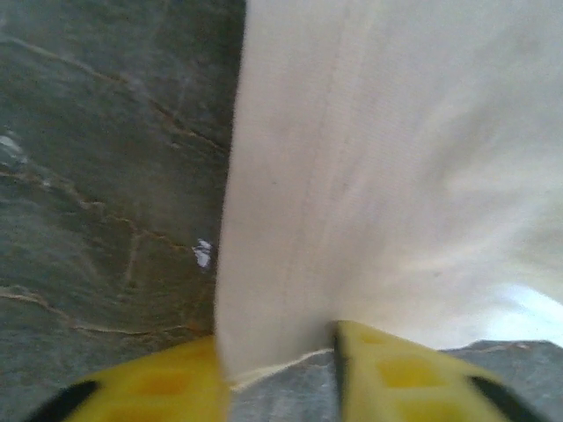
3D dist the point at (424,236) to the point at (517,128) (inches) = 1.2
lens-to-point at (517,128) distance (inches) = 2.9
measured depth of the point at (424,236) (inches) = 3.3
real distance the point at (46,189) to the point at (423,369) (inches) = 3.0
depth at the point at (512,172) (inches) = 3.1
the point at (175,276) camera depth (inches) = 3.0
